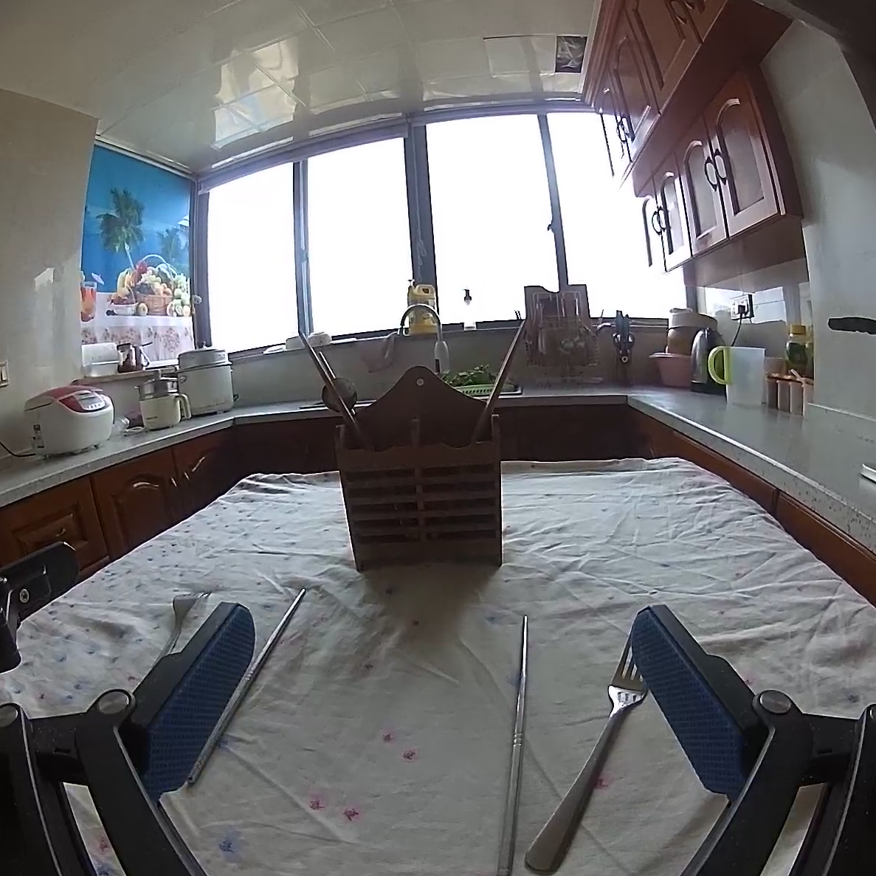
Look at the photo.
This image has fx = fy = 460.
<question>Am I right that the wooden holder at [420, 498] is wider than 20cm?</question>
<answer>nope</answer>
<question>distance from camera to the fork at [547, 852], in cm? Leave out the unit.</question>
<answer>13.6</answer>
